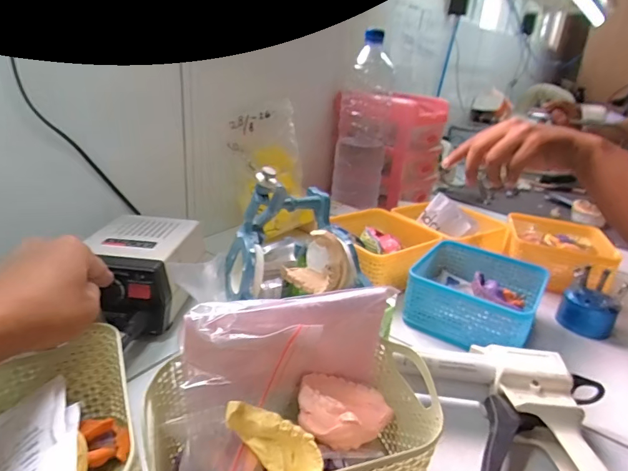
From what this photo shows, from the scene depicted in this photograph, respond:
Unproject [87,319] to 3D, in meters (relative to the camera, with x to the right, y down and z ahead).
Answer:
(-0.151, 0.056, 0.283)

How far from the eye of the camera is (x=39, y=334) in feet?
0.790

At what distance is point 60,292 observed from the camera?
26.3 centimetres

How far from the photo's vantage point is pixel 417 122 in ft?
2.442

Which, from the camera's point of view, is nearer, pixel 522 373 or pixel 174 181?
pixel 522 373

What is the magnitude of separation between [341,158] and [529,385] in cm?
50.5

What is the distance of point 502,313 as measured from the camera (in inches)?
16.35

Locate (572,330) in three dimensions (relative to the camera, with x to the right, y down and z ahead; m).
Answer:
(0.303, 0.112, 0.497)

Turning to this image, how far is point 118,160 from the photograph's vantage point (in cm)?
54.7

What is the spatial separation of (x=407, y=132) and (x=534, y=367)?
0.499 metres

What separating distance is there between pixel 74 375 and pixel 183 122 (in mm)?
361

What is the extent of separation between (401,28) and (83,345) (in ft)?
3.077

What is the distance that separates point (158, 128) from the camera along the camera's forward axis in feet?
1.819

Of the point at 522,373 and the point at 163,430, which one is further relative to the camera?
the point at 522,373

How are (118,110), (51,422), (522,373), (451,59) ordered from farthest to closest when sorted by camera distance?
(451,59) → (118,110) → (522,373) → (51,422)

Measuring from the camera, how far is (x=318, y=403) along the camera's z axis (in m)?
0.278

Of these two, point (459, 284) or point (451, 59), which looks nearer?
point (459, 284)

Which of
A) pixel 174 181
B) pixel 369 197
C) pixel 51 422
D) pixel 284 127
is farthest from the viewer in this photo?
pixel 369 197

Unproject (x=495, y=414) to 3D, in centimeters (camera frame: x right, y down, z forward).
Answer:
(14.2, 14.0, 33.1)

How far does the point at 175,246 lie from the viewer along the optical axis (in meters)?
0.437

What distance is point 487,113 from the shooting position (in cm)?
162.4

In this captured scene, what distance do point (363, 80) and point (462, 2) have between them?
67.3cm

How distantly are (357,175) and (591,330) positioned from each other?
423mm
